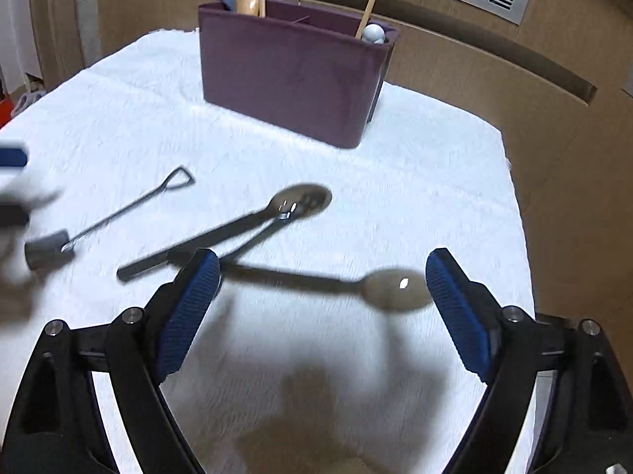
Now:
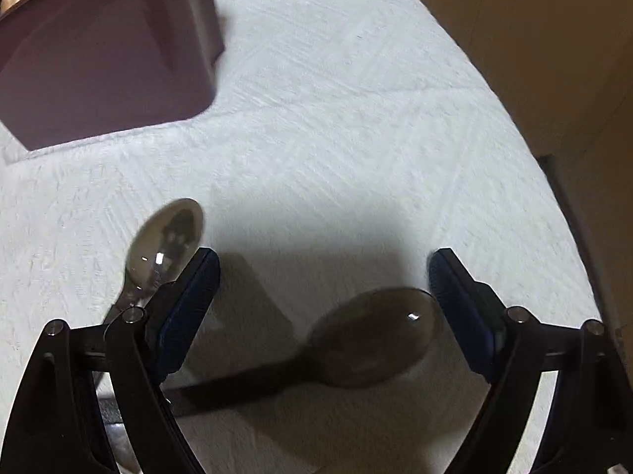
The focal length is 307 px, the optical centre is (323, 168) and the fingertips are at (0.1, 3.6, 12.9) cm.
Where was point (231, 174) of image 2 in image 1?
[355, 187]
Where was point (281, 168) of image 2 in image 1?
[383, 198]
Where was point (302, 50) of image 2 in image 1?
[416, 144]
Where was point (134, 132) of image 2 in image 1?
[301, 137]
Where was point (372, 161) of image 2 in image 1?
[431, 217]
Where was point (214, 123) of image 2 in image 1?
[354, 158]
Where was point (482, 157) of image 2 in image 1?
[494, 243]
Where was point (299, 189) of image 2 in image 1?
[388, 211]
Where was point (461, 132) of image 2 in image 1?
[487, 226]
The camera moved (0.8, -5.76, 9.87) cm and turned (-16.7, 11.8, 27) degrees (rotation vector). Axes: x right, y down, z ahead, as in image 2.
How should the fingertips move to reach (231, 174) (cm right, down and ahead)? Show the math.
Same point in image 1: (355, 187)
Lens distortion: small
Corrected for the turn = (355, 187) rotated by (16.7, -11.8, -27) degrees = (277, 97)
Parallax in y = 97 - 174 = -77 px
Pixels from centre = 97 - 168 = -71 px
Depth = (focal length * move down - pixels from centre * move ahead) / parallax = (307 * (-5.76) - (-71) * 9.87) / (-77) = (-1768.32 - (-700.77)) / (-77) = -1067.55 / (-77) = 13.9 cm
Right of the camera = (x - centre x) * depth / focal length = (231 - 323) * 13.9 / 307 = -4.2 cm
Down from the camera = (y - centre y) * depth / focal length = (174 - 168) * 13.9 / 307 = 0.3 cm
Offset = (right, down, depth) - fingertips = (-4.2, 0.3, 13.9) - (0.1, 3.6, 12.9) = (-4.3, -3.3, 1.0) cm
Between the fingers? no
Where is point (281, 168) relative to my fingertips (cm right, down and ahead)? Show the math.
Same point in image 1: (383, 198)
Lens distortion: small
Corrected for the turn = (383, 198) rotated by (16.7, -11.8, -27) degrees = (308, 95)
Parallax in y = 95 - 168 = -73 px
Pixels from centre = 95 - 168 = -73 px
Depth = (focal length * move down - pixels from centre * move ahead) / parallax = (307 * (-5.76) - (-73) * 9.87) / (-73) = (-1768.32 - (-720.51)) / (-73) = -1047.81 / (-73) = 14.4 cm
Right of the camera = (x - centre x) * depth / focal length = (281 - 323) * 14.4 / 307 = -2.0 cm
Down from the camera = (y - centre y) * depth / focal length = (168 - 168) * 14.4 / 307 = 0.0 cm
Offset = (right, down, depth) - fingertips = (-2.0, 0.0, 14.4) - (0.1, 3.6, 12.9) = (-2.1, -3.6, 1.5) cm
Between the fingers? no
